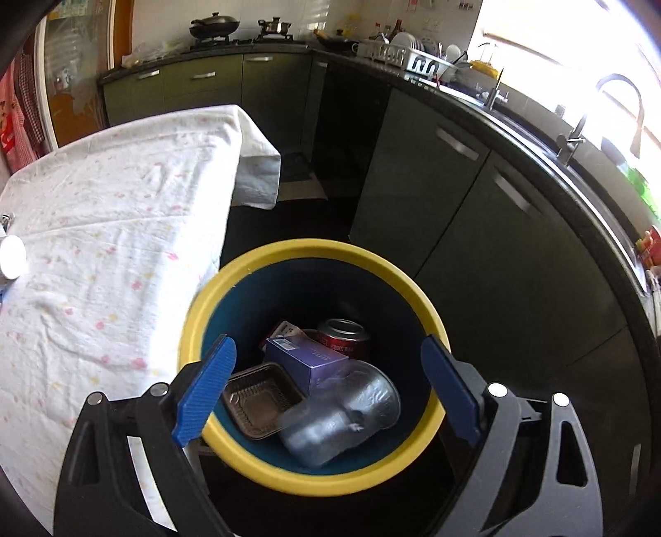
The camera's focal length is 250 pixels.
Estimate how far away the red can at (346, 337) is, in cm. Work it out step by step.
Physical size ≈ 6.7 cm
Endpoints: (319, 324), (370, 348)
Apparent size = sqrt((370 - 319)^2 + (348 - 324)^2) = 56 px
Distance from the camera = focal length * physical size / apparent size = 250 * 6.7 / 56 = 29.9 cm
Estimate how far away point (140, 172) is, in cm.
22.6
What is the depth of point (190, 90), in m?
0.997
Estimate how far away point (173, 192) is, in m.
0.211
